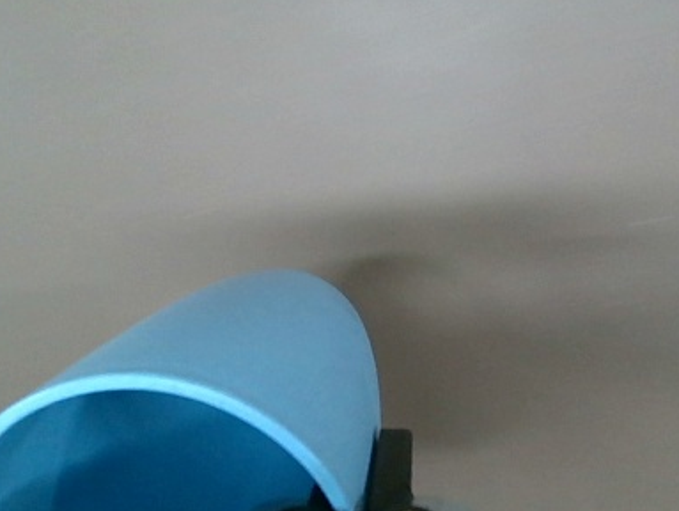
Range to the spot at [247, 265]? That's 31.6 centimeters.
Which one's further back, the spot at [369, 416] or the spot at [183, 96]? The spot at [183, 96], by depth.
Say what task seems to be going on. Gripping or moving a cup
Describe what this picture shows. A light blue cup, tilted so its open rim faces the camera, is next to a black gripper finger in front of a plain greyish surface with soft shadows.
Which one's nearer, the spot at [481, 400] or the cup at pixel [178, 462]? I'd say the cup at pixel [178, 462].
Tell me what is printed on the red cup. The cup is light blue, not red, and no print is visible on it.
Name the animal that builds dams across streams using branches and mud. A beaver
